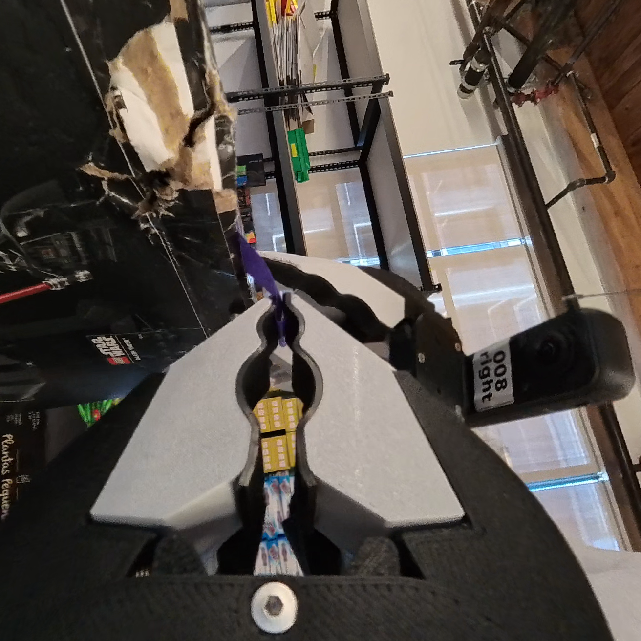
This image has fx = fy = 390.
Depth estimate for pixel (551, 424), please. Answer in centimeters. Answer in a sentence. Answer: Pixel (551, 424) sits 252.8 centimeters from the camera.
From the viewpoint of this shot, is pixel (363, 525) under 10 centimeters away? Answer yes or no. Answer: yes
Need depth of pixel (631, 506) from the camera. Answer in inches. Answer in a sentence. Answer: In this image, the depth of pixel (631, 506) is roughly 88.2 inches.
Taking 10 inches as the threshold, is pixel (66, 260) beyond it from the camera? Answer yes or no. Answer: no
